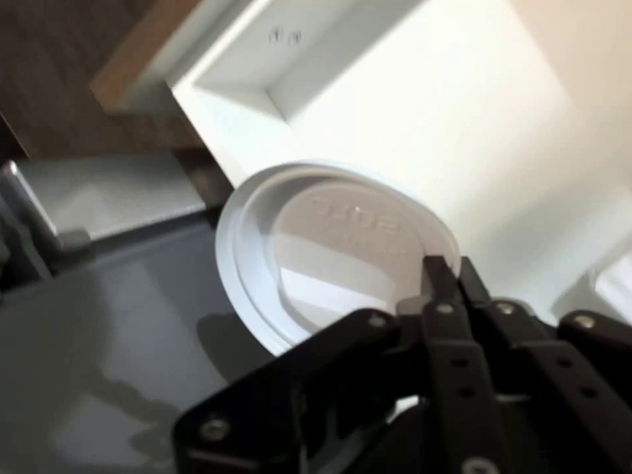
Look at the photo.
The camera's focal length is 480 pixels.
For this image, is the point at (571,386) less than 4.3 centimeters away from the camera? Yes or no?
no

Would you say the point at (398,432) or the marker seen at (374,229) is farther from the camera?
not in frame

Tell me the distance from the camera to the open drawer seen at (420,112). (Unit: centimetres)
29.5 centimeters

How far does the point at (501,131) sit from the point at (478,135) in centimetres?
1.3 centimeters

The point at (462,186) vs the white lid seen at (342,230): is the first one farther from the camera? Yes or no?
yes

